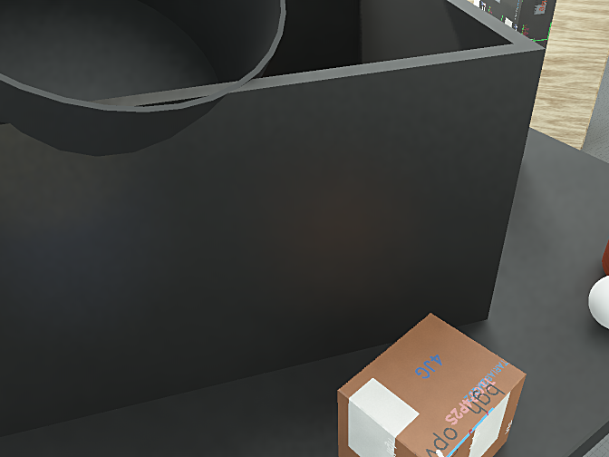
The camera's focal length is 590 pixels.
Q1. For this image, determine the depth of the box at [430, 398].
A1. 32.4 cm

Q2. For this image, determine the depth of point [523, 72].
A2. 33.2 cm

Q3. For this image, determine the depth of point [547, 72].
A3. 171.5 cm

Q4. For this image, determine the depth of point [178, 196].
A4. 32.3 cm

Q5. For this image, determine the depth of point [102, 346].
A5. 37.4 cm

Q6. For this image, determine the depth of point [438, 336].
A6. 35.9 cm

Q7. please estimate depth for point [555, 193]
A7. 59.4 cm

